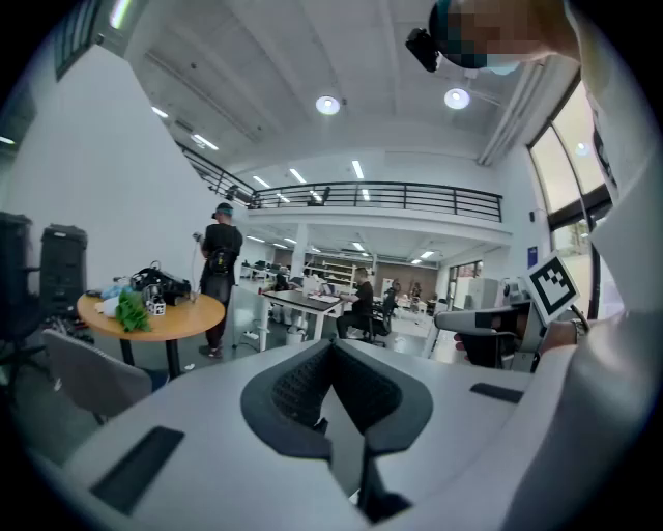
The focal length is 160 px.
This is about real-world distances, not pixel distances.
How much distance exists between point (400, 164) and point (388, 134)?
1.047 meters

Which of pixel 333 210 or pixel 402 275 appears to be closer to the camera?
pixel 333 210

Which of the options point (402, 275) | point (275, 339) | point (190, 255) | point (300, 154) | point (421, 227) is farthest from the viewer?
point (402, 275)

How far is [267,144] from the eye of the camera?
5.374m

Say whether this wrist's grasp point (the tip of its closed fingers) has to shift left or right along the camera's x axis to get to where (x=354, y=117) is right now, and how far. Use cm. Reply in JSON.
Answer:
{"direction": "right", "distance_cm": 75.7}

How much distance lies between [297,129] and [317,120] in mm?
843

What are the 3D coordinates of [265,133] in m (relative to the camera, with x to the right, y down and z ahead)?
(-2.590, -5.181, 4.928)

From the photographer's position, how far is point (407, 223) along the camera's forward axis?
152.12 inches

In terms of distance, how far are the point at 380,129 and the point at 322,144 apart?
2.106 meters

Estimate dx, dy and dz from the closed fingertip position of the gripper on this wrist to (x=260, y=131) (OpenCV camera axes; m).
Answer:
(-2.789, -5.287, 4.708)

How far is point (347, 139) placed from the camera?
454.6cm

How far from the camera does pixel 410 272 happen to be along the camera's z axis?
21.130 feet

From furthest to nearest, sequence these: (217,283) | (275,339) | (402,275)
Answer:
(402,275) > (275,339) > (217,283)

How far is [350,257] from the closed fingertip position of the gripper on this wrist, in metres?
6.119

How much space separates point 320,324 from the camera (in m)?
1.599

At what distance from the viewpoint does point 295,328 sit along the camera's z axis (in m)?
2.133

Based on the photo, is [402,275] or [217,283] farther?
[402,275]

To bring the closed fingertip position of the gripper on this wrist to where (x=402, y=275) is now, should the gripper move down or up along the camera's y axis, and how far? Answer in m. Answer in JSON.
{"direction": "down", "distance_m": 0.472}

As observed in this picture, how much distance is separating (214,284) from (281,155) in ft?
20.642

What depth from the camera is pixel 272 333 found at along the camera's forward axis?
8.383ft

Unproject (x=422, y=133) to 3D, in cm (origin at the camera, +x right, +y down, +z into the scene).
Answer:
(275.8, -393.9, 354.1)

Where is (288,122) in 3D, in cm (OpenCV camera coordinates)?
(-153.9, -511.1, 448.1)

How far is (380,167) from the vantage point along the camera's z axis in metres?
4.801

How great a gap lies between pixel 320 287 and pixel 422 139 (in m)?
5.297

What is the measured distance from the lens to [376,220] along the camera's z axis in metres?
4.112

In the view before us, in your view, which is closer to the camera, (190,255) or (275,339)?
(275,339)

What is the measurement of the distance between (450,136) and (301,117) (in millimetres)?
4817
